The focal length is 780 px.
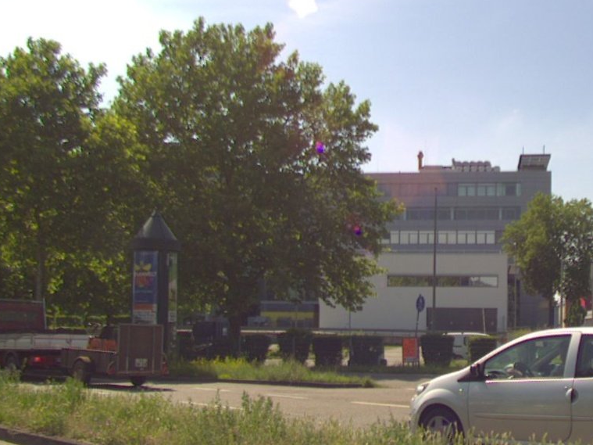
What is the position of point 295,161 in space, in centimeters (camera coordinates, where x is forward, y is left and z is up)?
(3560, -6, 260)

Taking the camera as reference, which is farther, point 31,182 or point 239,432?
point 31,182

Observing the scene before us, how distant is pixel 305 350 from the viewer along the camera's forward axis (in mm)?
34744

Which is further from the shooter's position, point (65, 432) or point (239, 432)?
point (65, 432)

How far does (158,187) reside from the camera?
37.9m

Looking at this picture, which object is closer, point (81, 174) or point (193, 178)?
point (81, 174)

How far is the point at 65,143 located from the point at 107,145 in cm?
281

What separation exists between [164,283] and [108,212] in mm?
6465

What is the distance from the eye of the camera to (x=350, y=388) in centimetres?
2212

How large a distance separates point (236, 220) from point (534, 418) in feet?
87.9

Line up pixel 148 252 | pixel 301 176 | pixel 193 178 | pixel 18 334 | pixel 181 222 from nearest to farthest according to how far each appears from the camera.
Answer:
pixel 18 334 < pixel 148 252 < pixel 181 222 < pixel 193 178 < pixel 301 176

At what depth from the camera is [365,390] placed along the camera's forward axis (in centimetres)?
2204

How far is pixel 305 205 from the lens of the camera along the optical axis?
3526 cm

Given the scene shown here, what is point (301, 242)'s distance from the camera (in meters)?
38.8

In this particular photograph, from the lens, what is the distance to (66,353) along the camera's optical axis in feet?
73.3

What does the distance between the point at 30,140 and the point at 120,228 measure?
20.2 ft

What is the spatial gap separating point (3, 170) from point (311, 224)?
48.5 feet

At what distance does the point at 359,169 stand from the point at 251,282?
8.07 metres

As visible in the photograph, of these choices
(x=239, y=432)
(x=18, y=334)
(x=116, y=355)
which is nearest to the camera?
(x=239, y=432)

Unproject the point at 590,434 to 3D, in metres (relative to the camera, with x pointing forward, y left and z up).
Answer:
(7.04, -2.81, -1.96)

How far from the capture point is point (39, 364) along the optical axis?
22683 millimetres

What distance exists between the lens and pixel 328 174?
120 feet

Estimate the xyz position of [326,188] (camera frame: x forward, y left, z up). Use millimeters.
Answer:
(39798, -1580, 1608)
